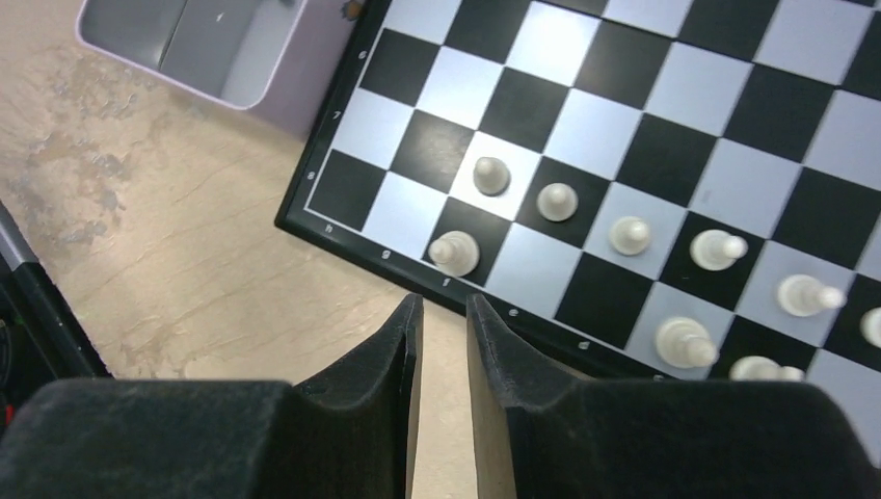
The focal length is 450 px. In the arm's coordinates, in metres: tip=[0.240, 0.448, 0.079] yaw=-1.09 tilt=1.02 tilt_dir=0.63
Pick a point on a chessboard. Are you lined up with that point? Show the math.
Chessboard: at (687, 106)
Going straight down, the gripper lands at: (472, 302)
Gap right in the image ≈ 0.090 m
Gap up in the image ≈ 0.079 m
Image right, in the arm's axes = (cos(yaw), sin(yaw)) = (cos(-1.09), sin(-1.09)) = (0.462, -0.887)
Image up, in the arm's axes = (-sin(yaw), cos(yaw)) = (0.887, 0.462)
Move = gap right × image right + gap up × image up = 0.090 × (0.462, -0.887) + 0.079 × (0.887, 0.462) = (0.112, -0.043) m
Goal = tip + move = (0.240, 0.448) + (0.112, -0.043) = (0.352, 0.405) m
Length of the move = √(0.112² + (-0.043)²) = 0.120 m
Lined up (within 0.02 m)? 0.120 ≥ 0.02, so no
